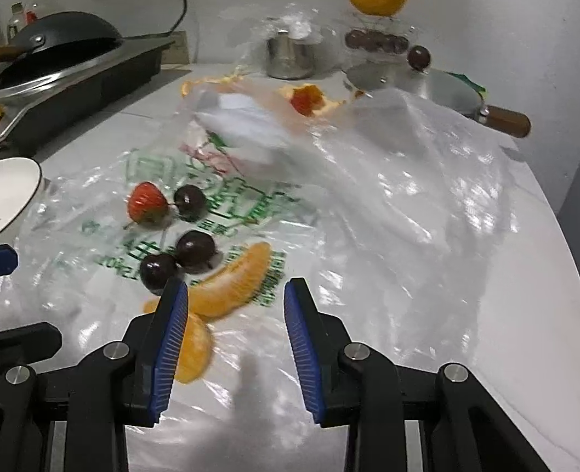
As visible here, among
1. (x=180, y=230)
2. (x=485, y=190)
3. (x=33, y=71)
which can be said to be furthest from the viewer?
(x=33, y=71)

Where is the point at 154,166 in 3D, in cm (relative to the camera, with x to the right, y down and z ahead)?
(-11.9, -6.1, 27.7)

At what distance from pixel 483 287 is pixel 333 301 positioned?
0.404ft

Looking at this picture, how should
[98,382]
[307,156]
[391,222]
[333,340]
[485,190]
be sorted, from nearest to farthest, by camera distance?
[98,382] → [333,340] → [485,190] → [391,222] → [307,156]

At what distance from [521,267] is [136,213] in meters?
0.322

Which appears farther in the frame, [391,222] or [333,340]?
[391,222]

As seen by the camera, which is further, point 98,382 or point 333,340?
point 333,340

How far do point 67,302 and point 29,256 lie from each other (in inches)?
2.89

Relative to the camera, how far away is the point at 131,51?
451 millimetres

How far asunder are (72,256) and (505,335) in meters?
0.331

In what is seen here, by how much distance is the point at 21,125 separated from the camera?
0.302m

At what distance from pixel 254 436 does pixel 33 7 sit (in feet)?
3.230

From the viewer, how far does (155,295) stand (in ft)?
0.703

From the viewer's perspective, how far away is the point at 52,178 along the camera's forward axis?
0.318 metres

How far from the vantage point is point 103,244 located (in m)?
0.244

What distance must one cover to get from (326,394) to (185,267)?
17.1 cm

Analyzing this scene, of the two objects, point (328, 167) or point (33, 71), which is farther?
point (33, 71)

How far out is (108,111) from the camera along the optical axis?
459mm

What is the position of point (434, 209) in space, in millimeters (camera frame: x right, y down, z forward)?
(78, -12, 170)

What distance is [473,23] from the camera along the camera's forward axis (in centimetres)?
46.7

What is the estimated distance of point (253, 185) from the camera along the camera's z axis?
287mm

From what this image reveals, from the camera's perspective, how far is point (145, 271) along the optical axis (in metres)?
0.207

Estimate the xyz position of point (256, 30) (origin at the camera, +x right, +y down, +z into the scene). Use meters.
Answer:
(-0.045, -0.340, 0.486)
